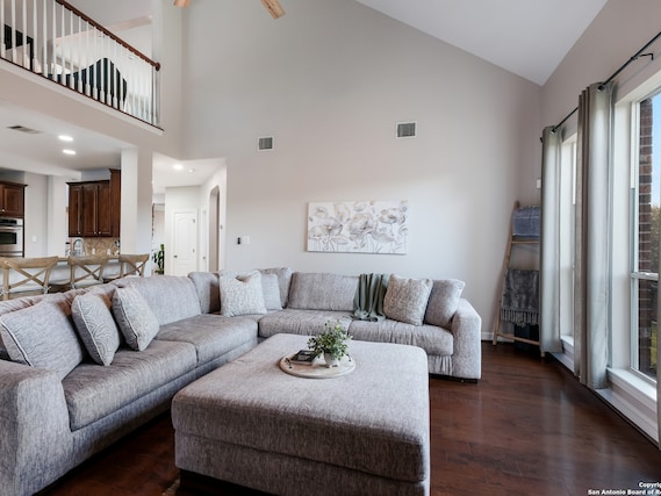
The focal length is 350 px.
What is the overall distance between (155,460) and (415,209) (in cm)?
374

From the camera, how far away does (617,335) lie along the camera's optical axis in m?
2.68

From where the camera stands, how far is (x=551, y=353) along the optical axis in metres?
3.74

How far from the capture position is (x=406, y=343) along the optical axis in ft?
10.3

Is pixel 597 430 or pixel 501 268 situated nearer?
pixel 597 430

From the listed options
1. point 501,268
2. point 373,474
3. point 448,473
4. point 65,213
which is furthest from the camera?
point 65,213

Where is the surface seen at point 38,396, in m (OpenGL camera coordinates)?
(-1.27, -0.65, -1.45)

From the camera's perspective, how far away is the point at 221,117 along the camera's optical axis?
211 inches

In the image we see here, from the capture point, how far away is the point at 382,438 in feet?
4.56

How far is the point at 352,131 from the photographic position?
15.6 feet

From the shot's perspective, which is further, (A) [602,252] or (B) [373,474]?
(A) [602,252]

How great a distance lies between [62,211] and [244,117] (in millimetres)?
5511

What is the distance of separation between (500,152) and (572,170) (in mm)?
801

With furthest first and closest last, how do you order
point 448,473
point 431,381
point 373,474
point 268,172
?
point 268,172 > point 431,381 > point 448,473 > point 373,474

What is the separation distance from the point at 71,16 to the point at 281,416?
5.50 m

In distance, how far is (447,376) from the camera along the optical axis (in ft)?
10.4

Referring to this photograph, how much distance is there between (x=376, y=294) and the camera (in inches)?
150

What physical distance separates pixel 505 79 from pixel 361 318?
3.37 m

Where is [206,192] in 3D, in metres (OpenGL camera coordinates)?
(-2.77, 1.24, -7.55)

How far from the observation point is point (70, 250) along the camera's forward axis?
23.5ft

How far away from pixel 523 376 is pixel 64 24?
6.56 meters

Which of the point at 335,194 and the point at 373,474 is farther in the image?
the point at 335,194

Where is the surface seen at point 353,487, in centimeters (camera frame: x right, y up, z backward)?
(9, -99, -144)
